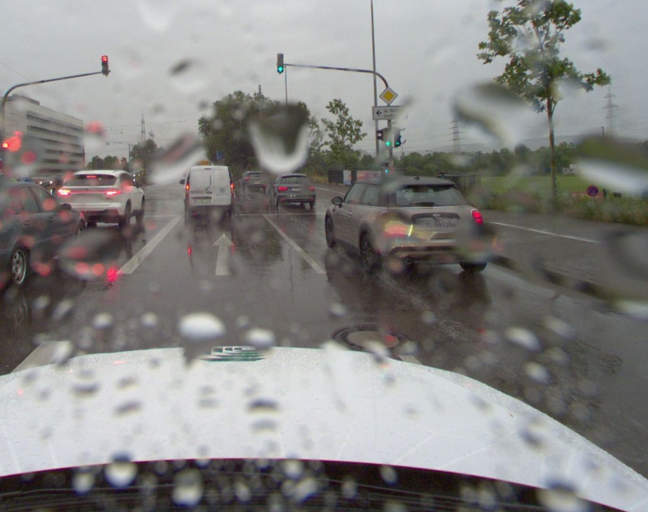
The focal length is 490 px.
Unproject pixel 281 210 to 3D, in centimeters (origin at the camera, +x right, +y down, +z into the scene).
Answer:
(-182, -179, 2000)

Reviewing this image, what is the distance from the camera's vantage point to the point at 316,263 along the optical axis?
837cm

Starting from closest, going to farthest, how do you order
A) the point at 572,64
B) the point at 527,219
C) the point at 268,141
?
the point at 527,219 < the point at 572,64 < the point at 268,141

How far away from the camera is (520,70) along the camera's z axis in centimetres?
1574

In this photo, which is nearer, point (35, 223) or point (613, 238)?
point (35, 223)

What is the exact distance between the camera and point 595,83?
14931mm

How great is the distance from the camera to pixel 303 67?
20.9 meters

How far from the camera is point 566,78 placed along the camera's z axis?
15066 millimetres

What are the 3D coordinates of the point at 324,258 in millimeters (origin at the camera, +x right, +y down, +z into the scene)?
(-63, 20, 8650)

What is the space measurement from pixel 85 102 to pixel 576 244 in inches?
428

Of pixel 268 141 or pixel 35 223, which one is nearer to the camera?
pixel 35 223

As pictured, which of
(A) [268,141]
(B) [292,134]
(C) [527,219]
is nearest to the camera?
(C) [527,219]

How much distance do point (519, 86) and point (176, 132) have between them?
35.2 feet

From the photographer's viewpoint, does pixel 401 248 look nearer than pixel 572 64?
Yes

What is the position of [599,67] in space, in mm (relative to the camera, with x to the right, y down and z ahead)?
(7412, -5234, 14725)

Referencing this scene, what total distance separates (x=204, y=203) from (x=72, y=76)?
961 cm

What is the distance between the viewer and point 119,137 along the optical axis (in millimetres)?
11644

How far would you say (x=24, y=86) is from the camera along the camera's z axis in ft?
60.0

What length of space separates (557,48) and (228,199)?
450 inches

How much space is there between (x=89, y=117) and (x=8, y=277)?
7343 millimetres

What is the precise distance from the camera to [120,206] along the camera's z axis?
11977 mm

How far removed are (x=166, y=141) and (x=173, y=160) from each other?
27.0 inches

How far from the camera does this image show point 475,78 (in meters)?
20.9
